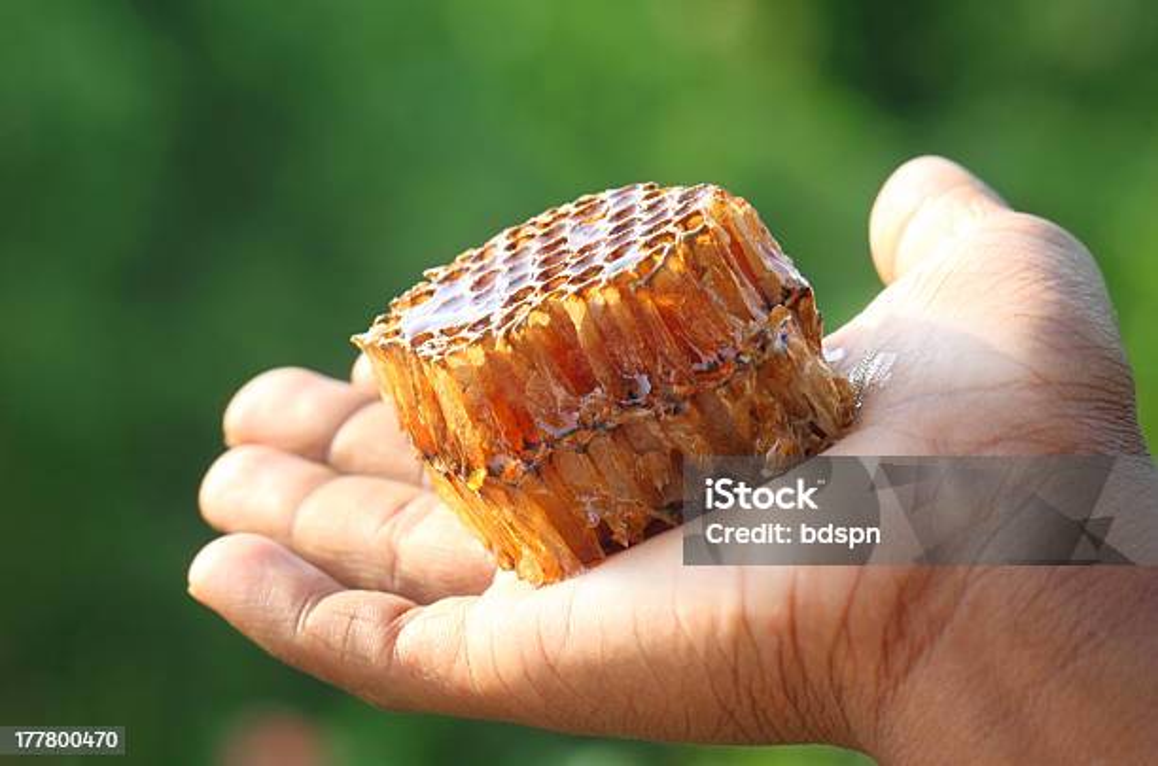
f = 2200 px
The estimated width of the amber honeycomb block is 6.7 centimetres.
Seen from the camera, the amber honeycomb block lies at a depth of 34.2 centimetres.
